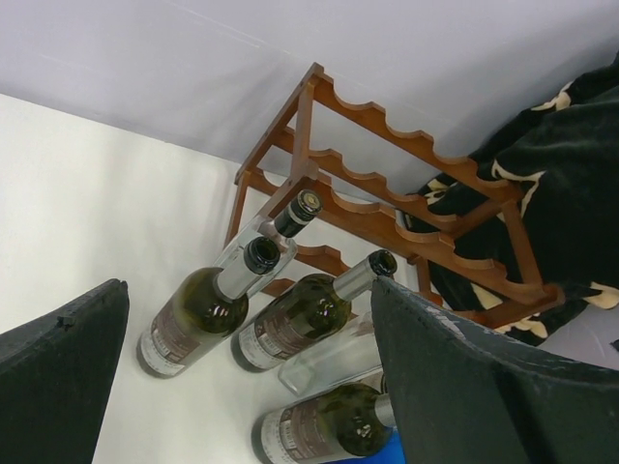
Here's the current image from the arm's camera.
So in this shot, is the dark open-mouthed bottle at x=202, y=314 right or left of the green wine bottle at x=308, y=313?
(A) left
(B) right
A
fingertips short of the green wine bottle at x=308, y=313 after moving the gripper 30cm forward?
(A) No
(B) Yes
A
